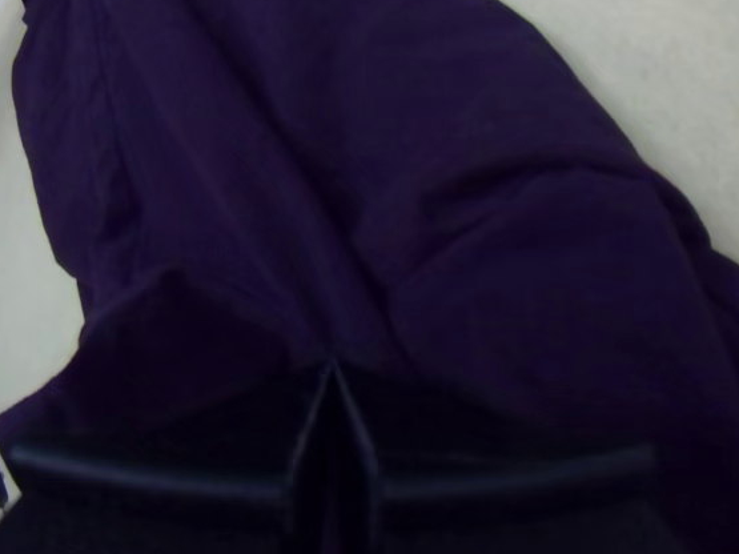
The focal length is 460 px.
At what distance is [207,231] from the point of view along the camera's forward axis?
0.136 metres

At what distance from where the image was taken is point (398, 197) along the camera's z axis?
10.4 centimetres

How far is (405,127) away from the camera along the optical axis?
108 mm

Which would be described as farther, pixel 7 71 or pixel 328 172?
pixel 7 71

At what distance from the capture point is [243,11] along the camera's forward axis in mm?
135

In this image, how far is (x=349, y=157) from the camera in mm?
115

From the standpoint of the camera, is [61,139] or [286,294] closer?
[286,294]

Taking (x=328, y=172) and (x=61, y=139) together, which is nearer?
(x=328, y=172)

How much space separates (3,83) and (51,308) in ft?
0.945

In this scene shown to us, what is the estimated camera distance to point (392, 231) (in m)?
0.105

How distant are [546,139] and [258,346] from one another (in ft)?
0.299

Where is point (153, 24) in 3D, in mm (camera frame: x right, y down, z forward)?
(-86, -102, 150)

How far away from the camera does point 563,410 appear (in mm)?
86

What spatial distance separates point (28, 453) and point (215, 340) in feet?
0.306

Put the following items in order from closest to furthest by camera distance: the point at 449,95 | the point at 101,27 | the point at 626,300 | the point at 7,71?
the point at 626,300 → the point at 449,95 → the point at 101,27 → the point at 7,71

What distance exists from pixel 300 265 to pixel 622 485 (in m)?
0.092

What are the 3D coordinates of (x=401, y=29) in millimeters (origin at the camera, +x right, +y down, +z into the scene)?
(10, -66, 110)

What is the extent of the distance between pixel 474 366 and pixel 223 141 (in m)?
0.095

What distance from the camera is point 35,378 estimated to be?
22.7cm

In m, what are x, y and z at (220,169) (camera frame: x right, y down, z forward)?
(-0.044, -0.031, 0.127)

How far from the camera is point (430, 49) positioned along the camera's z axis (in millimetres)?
107

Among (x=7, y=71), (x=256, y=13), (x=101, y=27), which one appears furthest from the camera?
(x=7, y=71)

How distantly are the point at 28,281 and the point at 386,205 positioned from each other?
0.835 ft
